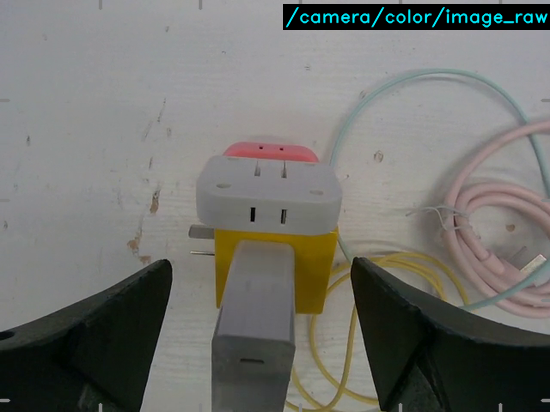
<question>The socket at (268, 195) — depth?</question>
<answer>About 14.0 cm from the camera.</answer>
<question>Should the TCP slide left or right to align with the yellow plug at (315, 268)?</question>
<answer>Right, that's it.</answer>
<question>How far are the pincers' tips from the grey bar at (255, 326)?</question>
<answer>Close to 3.6 cm.</answer>
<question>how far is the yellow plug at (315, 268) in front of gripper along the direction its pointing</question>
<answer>Something like 0.8 cm.</answer>
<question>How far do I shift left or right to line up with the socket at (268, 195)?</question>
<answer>About 0.3 cm right.</answer>
